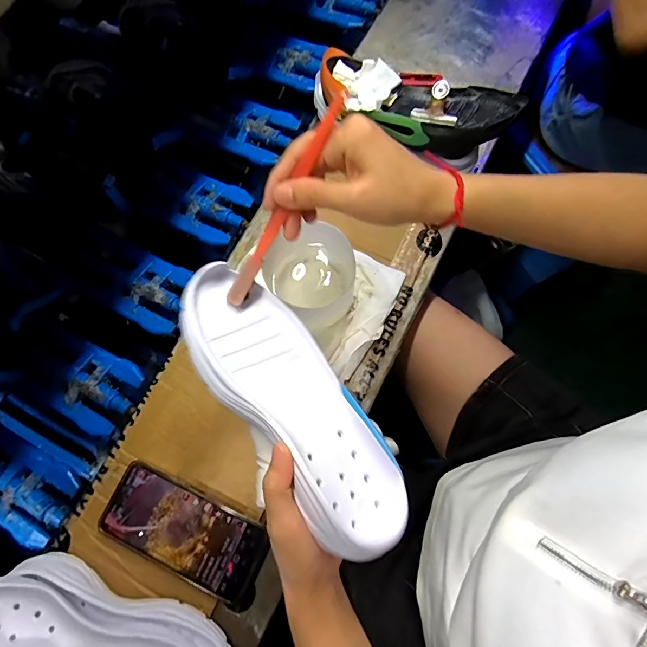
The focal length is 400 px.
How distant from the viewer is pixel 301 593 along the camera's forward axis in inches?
10.73

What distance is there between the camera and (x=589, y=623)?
206 millimetres

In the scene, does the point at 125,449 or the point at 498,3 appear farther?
the point at 498,3

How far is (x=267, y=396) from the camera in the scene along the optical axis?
29.7cm

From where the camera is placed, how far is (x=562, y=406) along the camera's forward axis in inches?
19.10

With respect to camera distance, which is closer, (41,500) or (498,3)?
(41,500)

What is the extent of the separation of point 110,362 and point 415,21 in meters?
0.649

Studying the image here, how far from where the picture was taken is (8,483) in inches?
18.80

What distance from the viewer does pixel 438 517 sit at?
41.6 cm

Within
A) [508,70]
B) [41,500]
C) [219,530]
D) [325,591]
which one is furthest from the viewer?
[508,70]

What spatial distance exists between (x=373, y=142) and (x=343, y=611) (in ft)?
1.083

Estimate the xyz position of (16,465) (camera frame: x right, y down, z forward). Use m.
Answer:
(-0.376, 0.174, 0.490)

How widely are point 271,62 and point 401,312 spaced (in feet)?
1.514

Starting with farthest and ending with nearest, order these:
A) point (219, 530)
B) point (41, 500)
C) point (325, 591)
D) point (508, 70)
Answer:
point (508, 70)
point (41, 500)
point (219, 530)
point (325, 591)

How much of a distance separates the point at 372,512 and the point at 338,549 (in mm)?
37

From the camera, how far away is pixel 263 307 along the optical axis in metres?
0.336

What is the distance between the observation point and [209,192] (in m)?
0.567

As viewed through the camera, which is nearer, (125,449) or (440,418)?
(125,449)

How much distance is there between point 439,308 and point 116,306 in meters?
0.422

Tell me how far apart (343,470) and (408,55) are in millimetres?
584

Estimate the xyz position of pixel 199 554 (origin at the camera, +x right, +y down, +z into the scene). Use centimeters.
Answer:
(-12.4, 23.1, 39.9)

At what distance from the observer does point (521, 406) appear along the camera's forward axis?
0.482 meters

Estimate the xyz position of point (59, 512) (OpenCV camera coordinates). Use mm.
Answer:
(-309, 221, 468)
